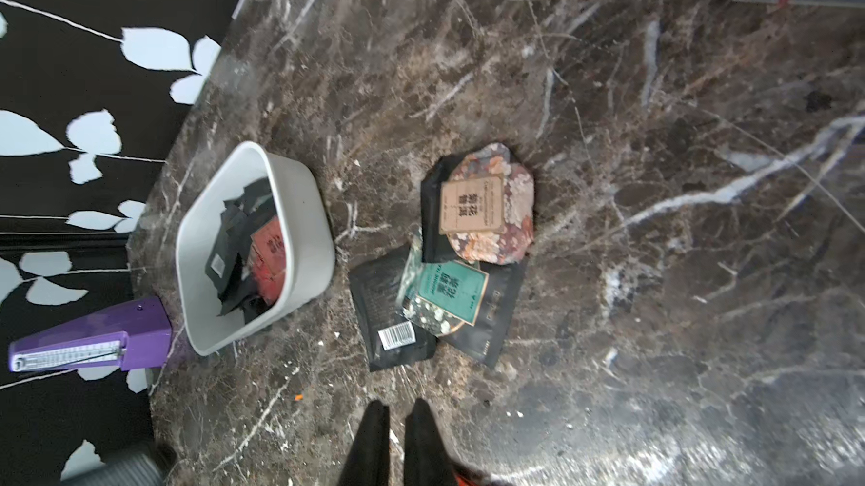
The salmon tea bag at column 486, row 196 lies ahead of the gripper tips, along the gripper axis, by 15.0 cm.
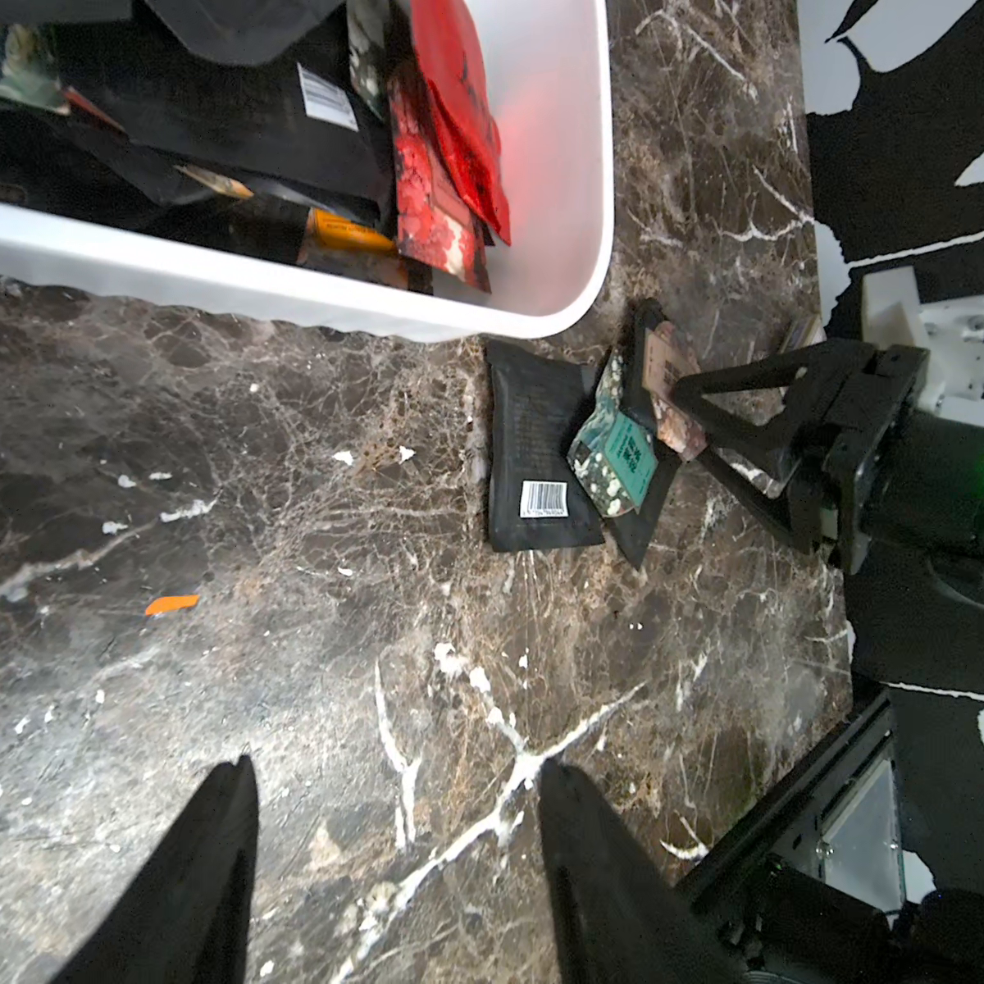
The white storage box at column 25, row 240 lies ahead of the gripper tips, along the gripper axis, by 4.3 cm.
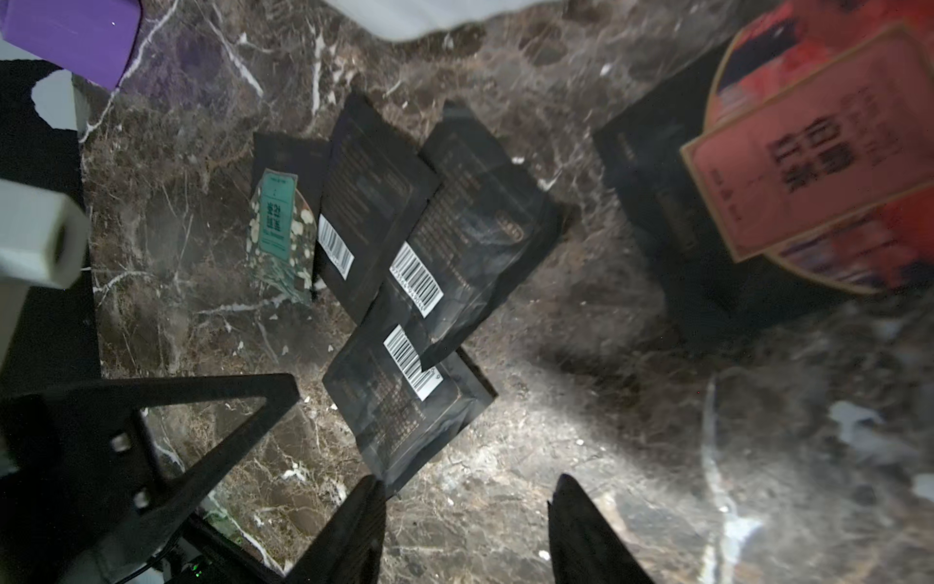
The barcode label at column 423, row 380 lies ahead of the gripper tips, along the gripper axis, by 6.8 cm.
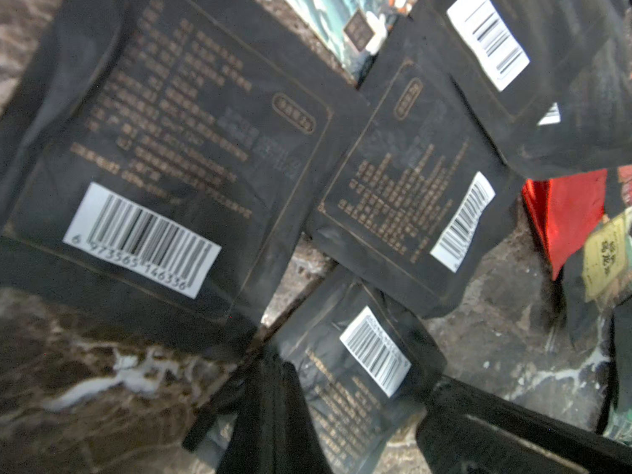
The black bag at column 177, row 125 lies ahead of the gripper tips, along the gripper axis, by 1.1 cm.
